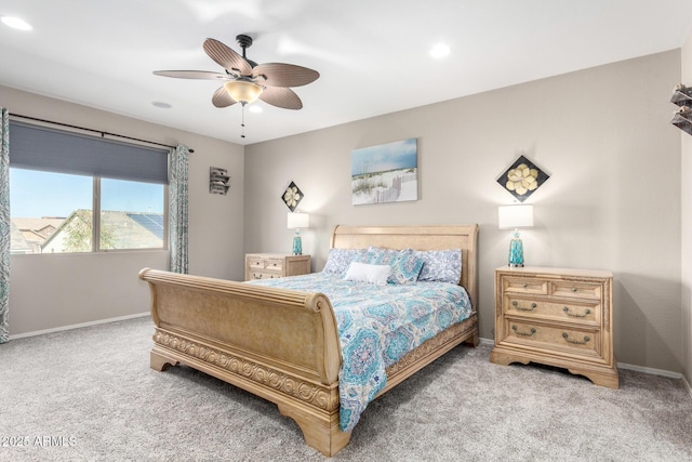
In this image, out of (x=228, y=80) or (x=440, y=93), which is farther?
(x=440, y=93)

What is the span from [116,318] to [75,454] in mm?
3260

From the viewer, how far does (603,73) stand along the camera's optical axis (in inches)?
127

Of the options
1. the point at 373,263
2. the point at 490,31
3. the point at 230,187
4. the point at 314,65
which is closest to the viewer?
the point at 490,31

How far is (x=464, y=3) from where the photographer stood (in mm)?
2383

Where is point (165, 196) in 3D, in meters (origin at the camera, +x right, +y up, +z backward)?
(-2.70, 0.52, -5.30)

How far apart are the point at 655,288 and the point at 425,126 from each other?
2.72 meters

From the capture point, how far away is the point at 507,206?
340 cm

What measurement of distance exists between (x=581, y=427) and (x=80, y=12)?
14.1 ft

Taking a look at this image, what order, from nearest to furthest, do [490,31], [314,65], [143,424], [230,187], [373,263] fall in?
1. [143,424]
2. [490,31]
3. [314,65]
4. [373,263]
5. [230,187]

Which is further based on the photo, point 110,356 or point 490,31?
point 110,356

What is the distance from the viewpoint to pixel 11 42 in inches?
115

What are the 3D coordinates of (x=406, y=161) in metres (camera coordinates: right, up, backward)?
(0.74, 0.85, -4.35)

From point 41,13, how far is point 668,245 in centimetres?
515

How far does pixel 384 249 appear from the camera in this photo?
4250 millimetres

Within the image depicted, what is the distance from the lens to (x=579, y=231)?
3.30 metres

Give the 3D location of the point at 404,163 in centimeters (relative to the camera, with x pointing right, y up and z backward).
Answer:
(73, 83, -436)

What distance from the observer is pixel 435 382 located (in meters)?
2.75

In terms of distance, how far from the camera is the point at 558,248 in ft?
11.2

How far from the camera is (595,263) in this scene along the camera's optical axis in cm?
323

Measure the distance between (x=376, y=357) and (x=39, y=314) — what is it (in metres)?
4.18

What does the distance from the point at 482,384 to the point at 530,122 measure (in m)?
2.56

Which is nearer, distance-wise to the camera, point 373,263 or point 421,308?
point 421,308
